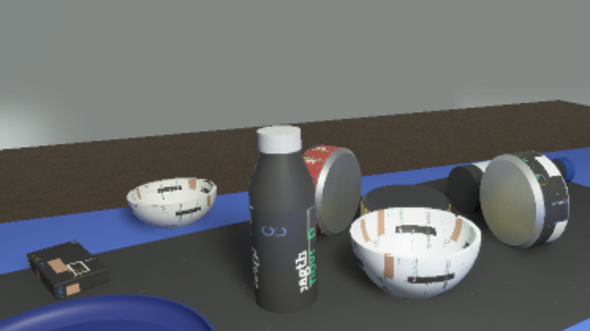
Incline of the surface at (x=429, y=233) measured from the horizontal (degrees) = 67
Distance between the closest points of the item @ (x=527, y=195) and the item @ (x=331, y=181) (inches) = 4.5
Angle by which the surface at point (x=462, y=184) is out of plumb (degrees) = 0
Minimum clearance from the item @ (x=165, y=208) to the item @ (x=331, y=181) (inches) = 3.8
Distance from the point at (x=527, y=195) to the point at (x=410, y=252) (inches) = 4.3
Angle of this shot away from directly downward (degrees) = 74
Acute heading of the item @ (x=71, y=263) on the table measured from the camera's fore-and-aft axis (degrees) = 38
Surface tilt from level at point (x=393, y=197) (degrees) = 0
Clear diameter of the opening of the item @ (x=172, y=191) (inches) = 3.1
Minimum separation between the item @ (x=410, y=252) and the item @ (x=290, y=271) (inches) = 1.1
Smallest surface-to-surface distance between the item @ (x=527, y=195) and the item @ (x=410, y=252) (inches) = 2.2
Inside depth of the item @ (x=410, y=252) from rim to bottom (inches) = 1.5
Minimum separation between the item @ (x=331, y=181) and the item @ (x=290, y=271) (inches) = 2.3
